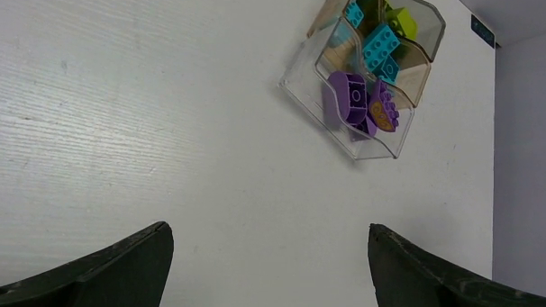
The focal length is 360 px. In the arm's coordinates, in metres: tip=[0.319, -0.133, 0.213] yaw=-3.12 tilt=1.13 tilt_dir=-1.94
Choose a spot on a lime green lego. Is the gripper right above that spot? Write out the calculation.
Lime green lego: pixel (399, 19)
Where the gripper would land: (131, 228)
Offset right in the picture ~ 0.302 m
Offset up in the picture ~ 0.274 m
Picture right, in the arm's axes = (cos(yaw), sin(yaw)) = (cos(-3.12), sin(-3.12)) = (-1.000, -0.022)
Picture up, in the arm's axes = (-sin(yaw), cos(yaw)) = (0.022, -1.000)
Move = offset right * picture right + offset up * picture up = 0.302 * (-1.000, -0.022) + 0.274 * (0.022, -1.000) = (-0.296, -0.281) m
New position = tip + move = (0.319, -0.133) + (-0.296, -0.281) = (0.023, -0.414) m
Length of the move = sqrt((-0.296)**2 + (-0.281)**2) = 0.408 m
Lined up (within 0.02 m)? 0.408 >= 0.02, so no
